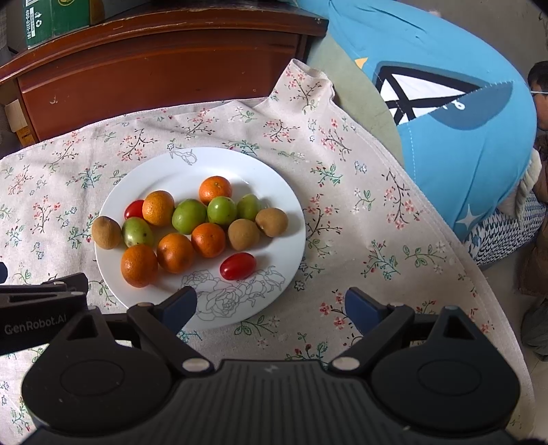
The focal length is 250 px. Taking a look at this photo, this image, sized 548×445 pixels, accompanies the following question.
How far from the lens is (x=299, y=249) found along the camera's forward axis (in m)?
0.23

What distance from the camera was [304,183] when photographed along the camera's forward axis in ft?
0.97

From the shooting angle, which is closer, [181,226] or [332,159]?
[181,226]

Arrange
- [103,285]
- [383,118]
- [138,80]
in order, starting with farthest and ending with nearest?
[138,80] → [383,118] → [103,285]

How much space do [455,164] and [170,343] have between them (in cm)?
20.6

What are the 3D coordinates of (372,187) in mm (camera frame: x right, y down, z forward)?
(105, -44, 246)

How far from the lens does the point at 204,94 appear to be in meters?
0.33

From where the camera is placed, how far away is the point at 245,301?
7.69 inches

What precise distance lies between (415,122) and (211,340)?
24.5cm

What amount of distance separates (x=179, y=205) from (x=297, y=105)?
22.8cm

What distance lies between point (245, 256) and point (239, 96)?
272 millimetres

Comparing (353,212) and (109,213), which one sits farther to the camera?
(353,212)

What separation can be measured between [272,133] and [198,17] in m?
0.19

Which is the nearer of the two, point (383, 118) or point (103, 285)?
point (103, 285)

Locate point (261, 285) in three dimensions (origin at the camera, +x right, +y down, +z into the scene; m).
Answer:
(-0.007, 0.045, 0.206)

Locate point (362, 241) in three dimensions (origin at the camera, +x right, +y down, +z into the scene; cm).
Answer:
(9.8, 1.2, 25.9)

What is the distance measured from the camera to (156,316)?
87 mm

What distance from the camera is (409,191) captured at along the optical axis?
197 millimetres

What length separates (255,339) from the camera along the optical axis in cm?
19.0

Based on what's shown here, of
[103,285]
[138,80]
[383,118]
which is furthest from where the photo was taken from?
[138,80]

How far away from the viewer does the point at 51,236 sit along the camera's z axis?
0.661ft

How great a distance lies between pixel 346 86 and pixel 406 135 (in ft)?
0.38

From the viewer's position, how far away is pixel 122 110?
0.30 meters
